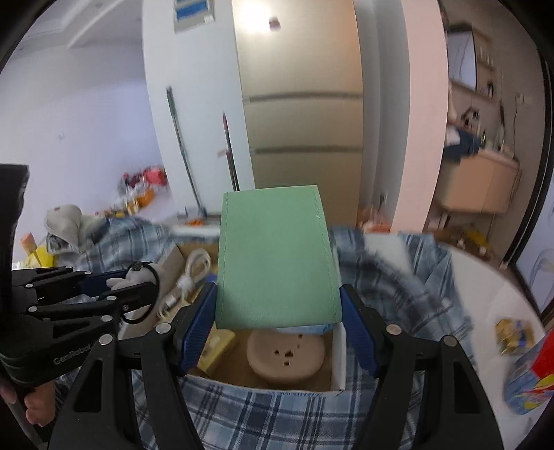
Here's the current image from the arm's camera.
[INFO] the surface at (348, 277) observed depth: 27.3cm
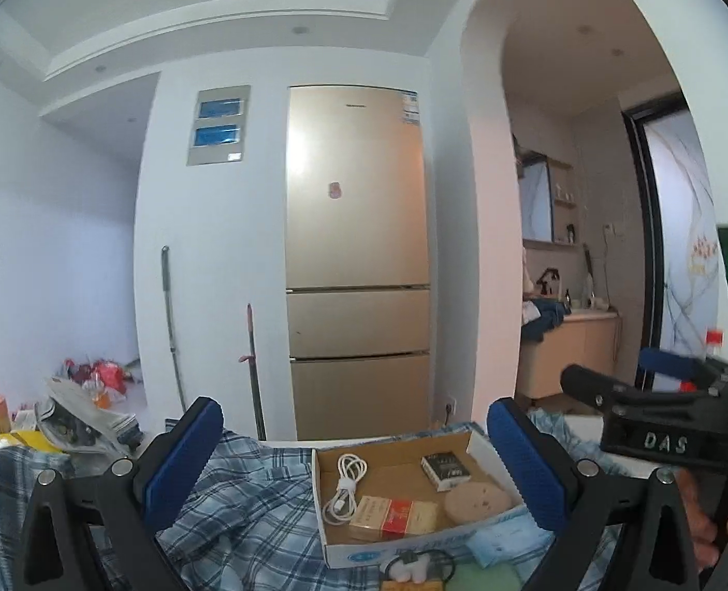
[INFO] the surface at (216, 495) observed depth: 28.7cm
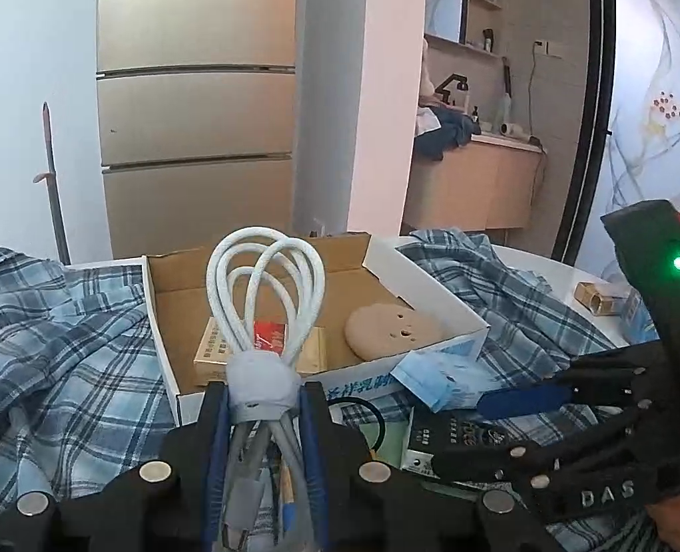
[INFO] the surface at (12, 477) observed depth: 14.8cm
